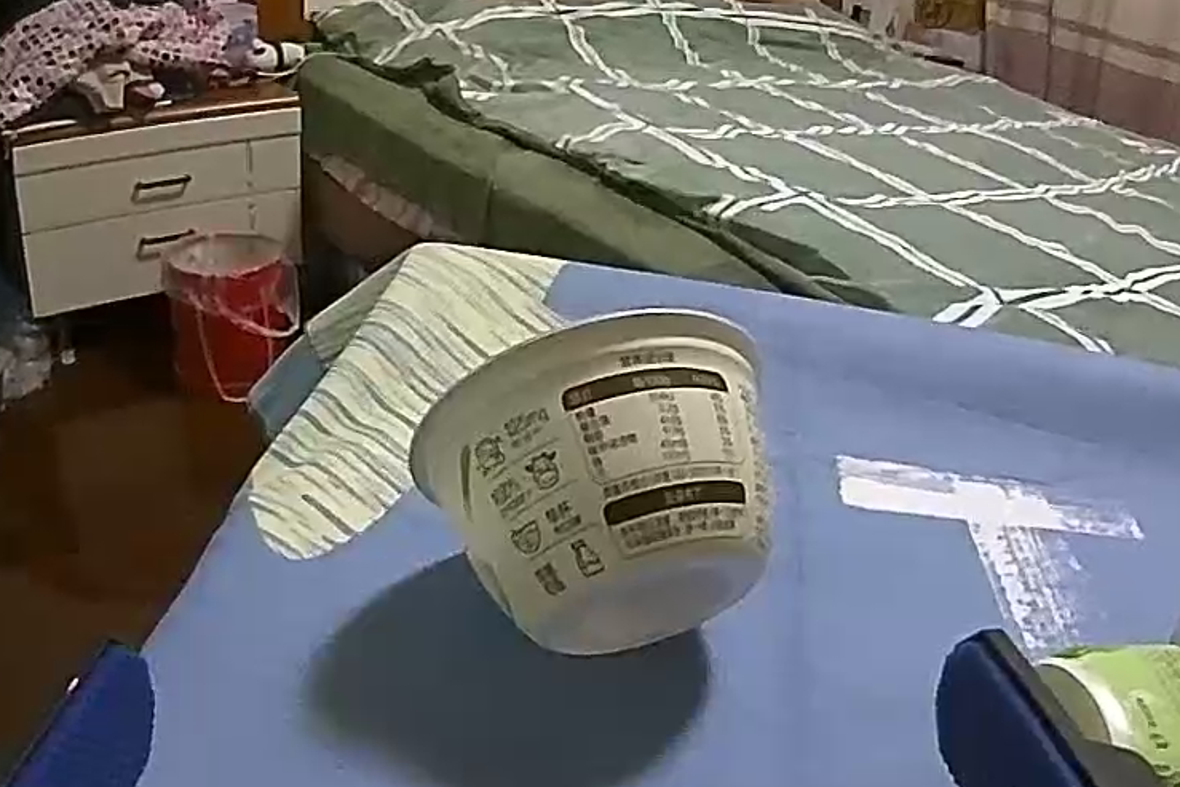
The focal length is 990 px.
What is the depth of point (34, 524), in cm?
143.3
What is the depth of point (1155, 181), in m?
1.65
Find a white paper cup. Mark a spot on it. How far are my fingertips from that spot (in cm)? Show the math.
Where the fingertips would meet: at (529, 638), depth ≈ 13.1 cm
White paper cup: at (599, 471), depth ≈ 20.6 cm
Forward = object depth − fingertip depth = 20.6 − 13.1 = 7.5 cm
Right of the fingertips ≈ 1.5 cm
Down from the fingertips ≈ -1.6 cm
Distance = √(forward² + right² + down²) = √(7.5² + 1.5² + (-1.6)²) = 7.8 cm
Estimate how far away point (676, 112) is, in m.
1.60
